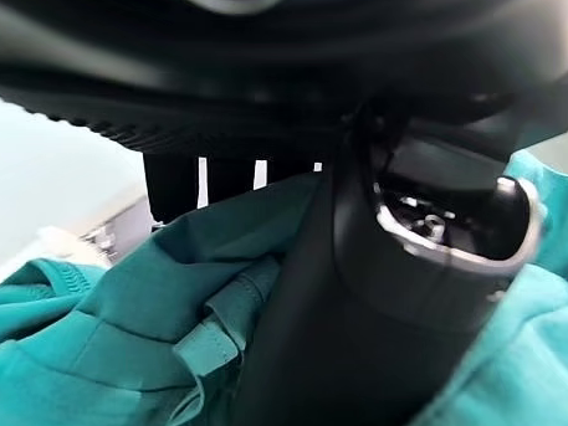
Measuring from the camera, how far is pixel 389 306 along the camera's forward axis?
5.9 cm

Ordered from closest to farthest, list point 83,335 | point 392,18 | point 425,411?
point 392,18
point 425,411
point 83,335

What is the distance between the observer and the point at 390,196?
0.201ft

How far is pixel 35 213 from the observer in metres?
0.677

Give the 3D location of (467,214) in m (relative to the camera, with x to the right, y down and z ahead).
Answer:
(0.032, 0.000, 0.066)

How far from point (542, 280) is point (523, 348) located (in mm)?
23

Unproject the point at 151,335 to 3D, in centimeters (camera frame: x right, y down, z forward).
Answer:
(-3.4, 3.1, 9.3)

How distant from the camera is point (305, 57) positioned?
5.2 centimetres

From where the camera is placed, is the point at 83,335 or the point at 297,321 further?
the point at 83,335

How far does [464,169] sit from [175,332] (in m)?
0.075

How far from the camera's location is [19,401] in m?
0.091

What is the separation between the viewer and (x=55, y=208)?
691 millimetres

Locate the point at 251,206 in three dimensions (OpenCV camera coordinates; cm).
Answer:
(-0.9, -0.2, 10.0)

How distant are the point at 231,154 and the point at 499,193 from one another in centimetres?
5.1

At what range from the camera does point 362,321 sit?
6.1 centimetres

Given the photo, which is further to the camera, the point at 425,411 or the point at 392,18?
the point at 425,411

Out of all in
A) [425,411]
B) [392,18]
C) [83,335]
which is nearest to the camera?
[392,18]

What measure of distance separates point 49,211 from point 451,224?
0.771 metres

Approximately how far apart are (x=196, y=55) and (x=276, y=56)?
0.011m

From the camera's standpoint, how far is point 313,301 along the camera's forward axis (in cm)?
6.3

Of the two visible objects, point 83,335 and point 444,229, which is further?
point 83,335

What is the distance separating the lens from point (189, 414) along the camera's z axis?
8.6cm

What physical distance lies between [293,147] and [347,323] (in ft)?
0.114
